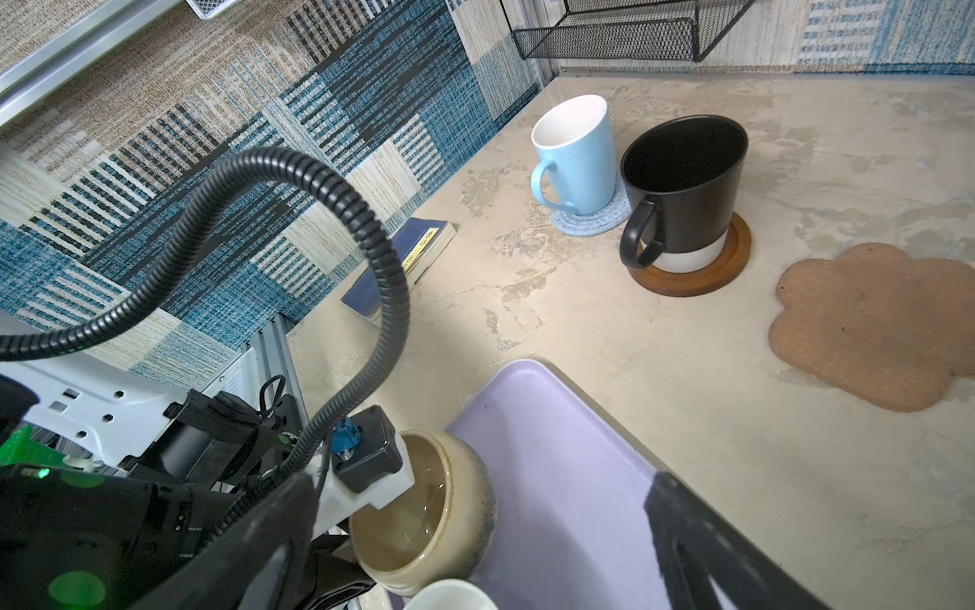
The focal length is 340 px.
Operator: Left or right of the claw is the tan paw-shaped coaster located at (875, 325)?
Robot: Easy: right.
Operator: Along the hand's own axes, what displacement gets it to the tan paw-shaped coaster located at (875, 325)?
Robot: Go 28.3 cm right, 3.7 cm down and 14.6 cm forward.
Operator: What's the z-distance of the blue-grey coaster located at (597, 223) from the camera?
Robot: The depth is 41.5 cm.
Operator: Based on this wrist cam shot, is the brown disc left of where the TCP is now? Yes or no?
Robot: No.
